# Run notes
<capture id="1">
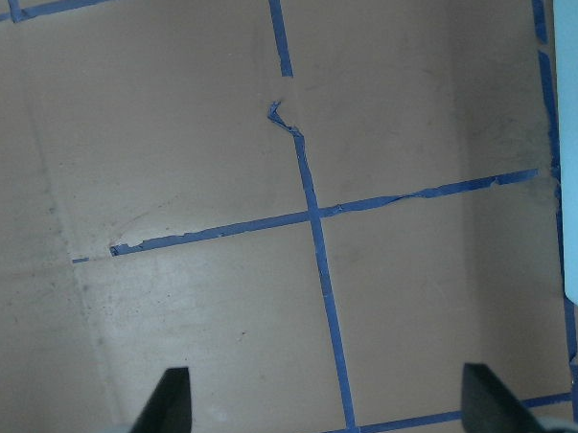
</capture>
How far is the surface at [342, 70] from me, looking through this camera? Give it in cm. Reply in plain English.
41.7 centimetres or so.

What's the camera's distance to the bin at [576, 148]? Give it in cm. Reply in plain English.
Roughly 39.6 centimetres from the viewpoint.

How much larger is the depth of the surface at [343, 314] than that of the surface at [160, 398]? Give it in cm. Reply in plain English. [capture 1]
About 33.4 centimetres further away.

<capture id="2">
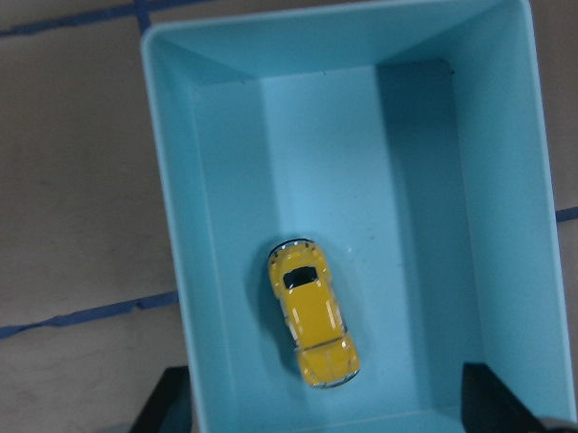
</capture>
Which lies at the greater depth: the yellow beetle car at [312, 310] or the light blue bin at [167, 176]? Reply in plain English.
The yellow beetle car is further.

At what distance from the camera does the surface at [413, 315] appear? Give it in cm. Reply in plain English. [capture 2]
Looks like 37.9 centimetres.

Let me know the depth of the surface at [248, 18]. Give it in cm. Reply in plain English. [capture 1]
Approximately 41.2 centimetres.

